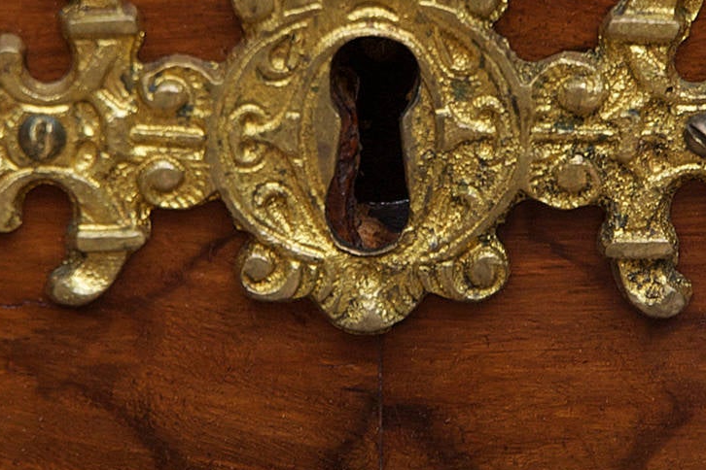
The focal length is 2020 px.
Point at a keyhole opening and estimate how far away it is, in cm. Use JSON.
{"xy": [371, 142], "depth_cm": 19.7}
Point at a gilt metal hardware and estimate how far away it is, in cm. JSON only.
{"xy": [312, 140], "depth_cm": 18.9}
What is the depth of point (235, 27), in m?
0.188
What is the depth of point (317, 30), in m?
0.186
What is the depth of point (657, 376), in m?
0.196
